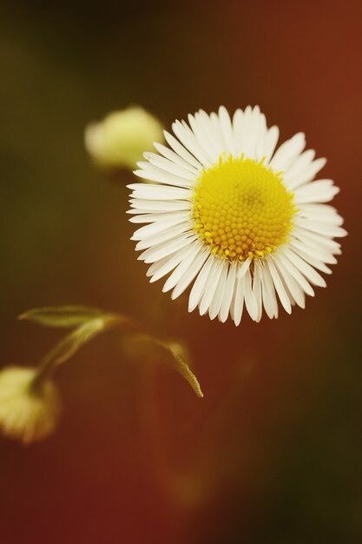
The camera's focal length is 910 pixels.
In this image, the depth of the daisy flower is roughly 7 centimeters.
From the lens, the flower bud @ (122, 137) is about 8 centimeters away.
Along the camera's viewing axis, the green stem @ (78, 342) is 7 centimeters out.
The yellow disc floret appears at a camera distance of 7 centimeters.
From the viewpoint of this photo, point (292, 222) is 7 centimeters away.
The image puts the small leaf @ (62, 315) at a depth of 8 centimeters.
